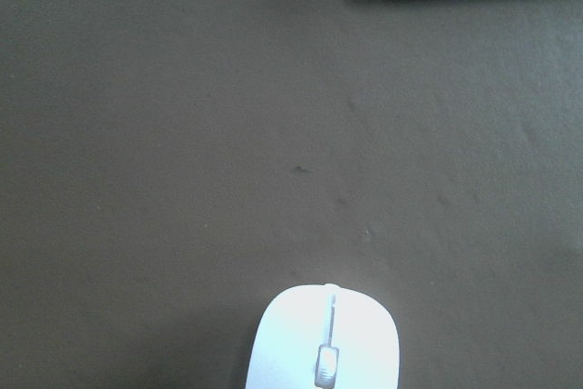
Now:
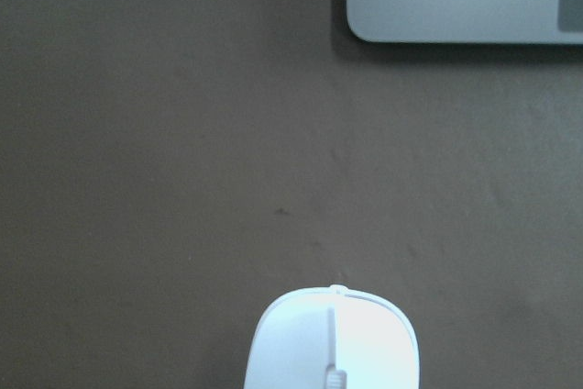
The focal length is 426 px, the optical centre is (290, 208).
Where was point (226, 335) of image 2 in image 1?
[251, 304]
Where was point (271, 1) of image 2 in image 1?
out of view
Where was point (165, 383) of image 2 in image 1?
[191, 358]
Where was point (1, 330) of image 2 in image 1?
[15, 315]
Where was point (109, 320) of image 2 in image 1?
[127, 296]
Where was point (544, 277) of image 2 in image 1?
out of view
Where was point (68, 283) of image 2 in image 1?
[81, 261]
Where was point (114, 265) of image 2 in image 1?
[127, 238]
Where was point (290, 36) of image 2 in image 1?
out of view
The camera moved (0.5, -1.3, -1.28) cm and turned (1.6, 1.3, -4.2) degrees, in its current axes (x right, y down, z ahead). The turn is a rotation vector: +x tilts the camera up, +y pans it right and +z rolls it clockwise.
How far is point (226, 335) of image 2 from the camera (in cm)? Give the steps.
Same point in image 1: (251, 304)
Lens distortion: small
With the camera's turn undone = (251, 304) rotated by (-1.6, -1.3, 4.2) degrees = (234, 313)
Disparity in y = 313 − 335 = -22 px
Pixels from centre = 313 − 208 = 105 px
Depth = (focal length × move down − pixels from centre × move ahead) / disparity = (426 × (-1.3) − 105 × (-1.28)) / (-22) = (-553.8 − (-134.4)) / (-22) = -419.4 / (-22) = 19.1 cm
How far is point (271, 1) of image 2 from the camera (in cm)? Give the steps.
Same point in image 1: out of view, so can't triangulate
Depth ≈ 18.4 cm
